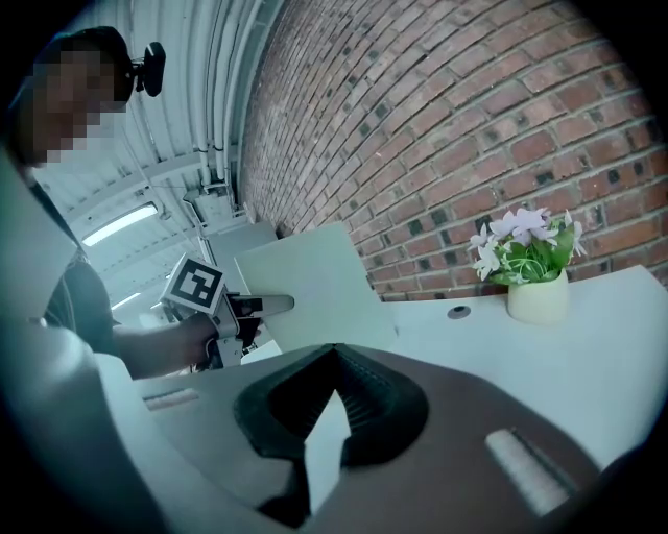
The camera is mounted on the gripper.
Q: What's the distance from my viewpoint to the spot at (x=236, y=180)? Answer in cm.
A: about 205.0 centimeters
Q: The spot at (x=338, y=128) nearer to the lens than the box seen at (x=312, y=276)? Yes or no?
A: no
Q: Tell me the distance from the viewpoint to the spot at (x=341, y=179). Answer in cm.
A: about 57.6 centimeters
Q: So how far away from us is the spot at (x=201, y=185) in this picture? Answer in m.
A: about 1.858 meters
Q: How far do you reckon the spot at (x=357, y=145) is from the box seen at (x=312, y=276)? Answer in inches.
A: about 18.6 inches
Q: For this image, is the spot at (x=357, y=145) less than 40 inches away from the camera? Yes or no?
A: yes
